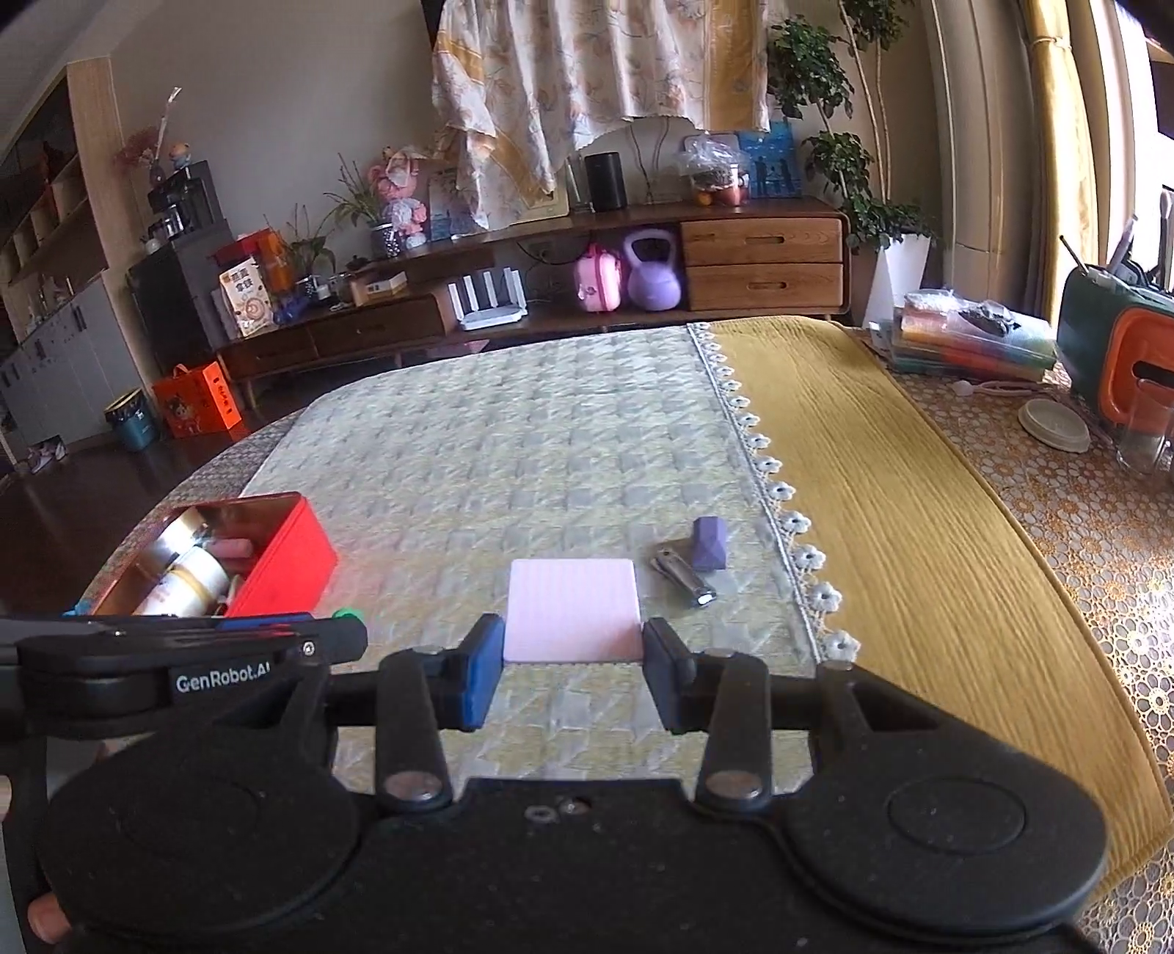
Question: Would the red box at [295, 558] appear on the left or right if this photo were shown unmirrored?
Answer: Left.

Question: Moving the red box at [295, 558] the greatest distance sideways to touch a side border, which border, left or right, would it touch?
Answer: Right.

